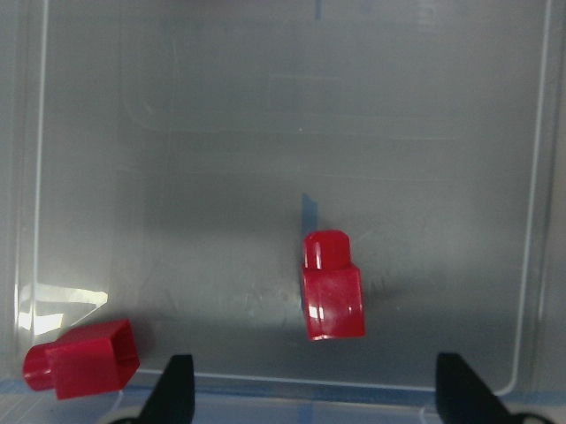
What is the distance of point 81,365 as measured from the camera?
223 mm

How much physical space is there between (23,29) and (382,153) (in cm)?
22.9

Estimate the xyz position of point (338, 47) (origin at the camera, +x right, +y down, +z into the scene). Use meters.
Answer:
(0.031, -0.098, 0.245)

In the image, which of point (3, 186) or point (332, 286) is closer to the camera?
point (332, 286)

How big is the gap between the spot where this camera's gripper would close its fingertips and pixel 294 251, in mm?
98

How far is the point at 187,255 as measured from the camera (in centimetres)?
25.2

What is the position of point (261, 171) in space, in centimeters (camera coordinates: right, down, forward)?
(-1.5, -2.4, 24.9)

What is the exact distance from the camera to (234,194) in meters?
0.250

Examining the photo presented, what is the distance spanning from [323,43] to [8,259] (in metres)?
0.233

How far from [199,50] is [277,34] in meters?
0.048

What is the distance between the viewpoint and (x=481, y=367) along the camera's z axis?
256 millimetres

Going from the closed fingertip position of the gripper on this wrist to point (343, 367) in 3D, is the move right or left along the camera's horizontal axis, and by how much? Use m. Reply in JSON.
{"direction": "right", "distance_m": 0.024}

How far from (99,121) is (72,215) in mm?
60

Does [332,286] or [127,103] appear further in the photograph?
[127,103]

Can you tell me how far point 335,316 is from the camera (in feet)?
0.726

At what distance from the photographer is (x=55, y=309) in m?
0.253

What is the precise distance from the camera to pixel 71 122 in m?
0.247

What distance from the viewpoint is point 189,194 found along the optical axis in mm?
250

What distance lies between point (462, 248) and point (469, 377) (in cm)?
13.8

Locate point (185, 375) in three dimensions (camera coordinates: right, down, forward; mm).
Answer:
(-33, 54, 134)

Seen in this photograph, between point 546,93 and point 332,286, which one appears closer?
point 332,286

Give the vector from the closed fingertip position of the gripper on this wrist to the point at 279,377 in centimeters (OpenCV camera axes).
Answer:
(-1.7, 4.6, 9.5)

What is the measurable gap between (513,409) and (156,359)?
22.7 cm

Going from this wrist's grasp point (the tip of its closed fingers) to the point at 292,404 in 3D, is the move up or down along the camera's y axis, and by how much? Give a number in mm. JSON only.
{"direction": "down", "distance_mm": 62}

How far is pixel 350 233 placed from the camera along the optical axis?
0.251m
